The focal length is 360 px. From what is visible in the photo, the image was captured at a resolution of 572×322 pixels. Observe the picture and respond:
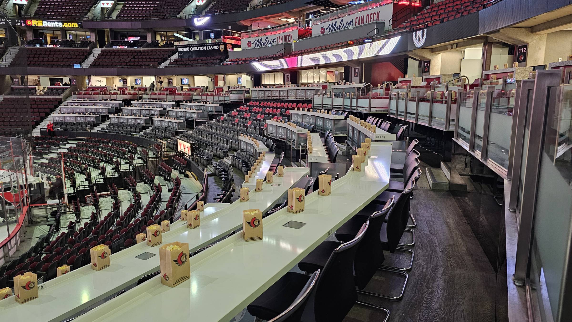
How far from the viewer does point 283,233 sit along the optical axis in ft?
8.75

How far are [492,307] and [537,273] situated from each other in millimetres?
1303

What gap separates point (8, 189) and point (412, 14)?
2055 cm

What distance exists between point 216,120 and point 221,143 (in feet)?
19.4

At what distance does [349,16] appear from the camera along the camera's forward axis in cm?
2244

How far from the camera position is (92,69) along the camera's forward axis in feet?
113

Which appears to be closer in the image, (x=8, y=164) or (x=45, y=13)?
(x=8, y=164)

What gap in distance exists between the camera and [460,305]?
9.48 feet

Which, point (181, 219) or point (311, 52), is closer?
point (181, 219)

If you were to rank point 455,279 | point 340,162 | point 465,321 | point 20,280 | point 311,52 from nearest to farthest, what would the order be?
point 20,280
point 465,321
point 455,279
point 340,162
point 311,52

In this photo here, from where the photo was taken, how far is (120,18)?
38688 mm

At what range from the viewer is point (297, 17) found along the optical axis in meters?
32.2

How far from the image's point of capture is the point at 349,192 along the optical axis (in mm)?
3707

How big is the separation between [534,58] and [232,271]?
1369 centimetres

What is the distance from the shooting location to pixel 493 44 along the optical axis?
1368 centimetres

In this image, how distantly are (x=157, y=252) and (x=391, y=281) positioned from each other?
208cm

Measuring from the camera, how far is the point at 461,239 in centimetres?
411

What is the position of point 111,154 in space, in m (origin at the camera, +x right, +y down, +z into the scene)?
(-8.23, -0.29, 17.06)

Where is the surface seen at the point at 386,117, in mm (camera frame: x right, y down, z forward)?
(3720, -1619, 13445)

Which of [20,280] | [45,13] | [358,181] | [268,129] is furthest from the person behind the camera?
[45,13]

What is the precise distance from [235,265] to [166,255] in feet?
1.41

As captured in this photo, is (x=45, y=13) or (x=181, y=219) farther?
(x=45, y=13)

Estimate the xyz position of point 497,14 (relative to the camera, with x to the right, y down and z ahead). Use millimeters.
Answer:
(6691, -4639, 11484)
